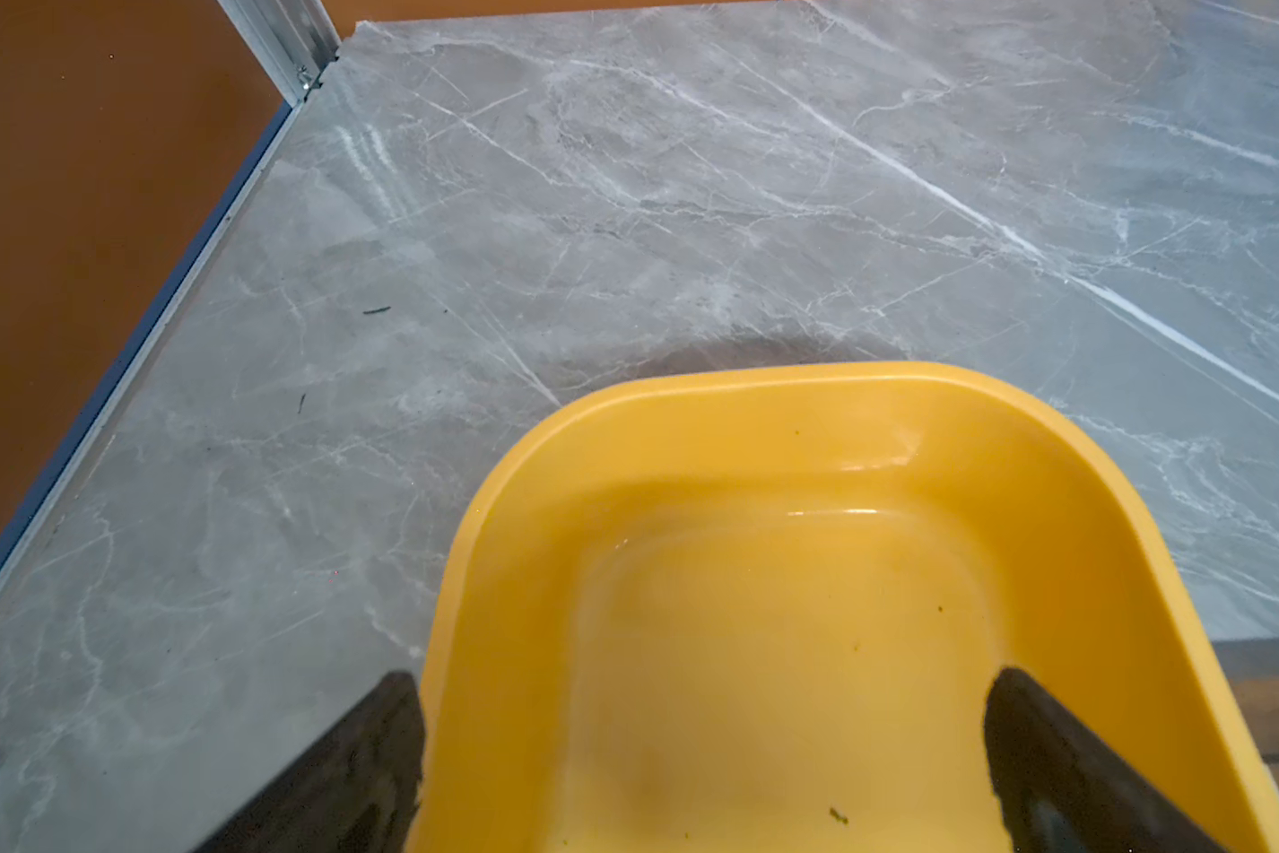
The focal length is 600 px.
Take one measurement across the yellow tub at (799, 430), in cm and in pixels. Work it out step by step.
True size ≈ 16.7 cm
Opposite edges: (430, 636), (1205, 636)
Apparent size = 1205 - 430 = 775 px
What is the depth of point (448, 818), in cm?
13.1
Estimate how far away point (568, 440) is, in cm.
16.7
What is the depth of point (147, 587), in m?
0.21
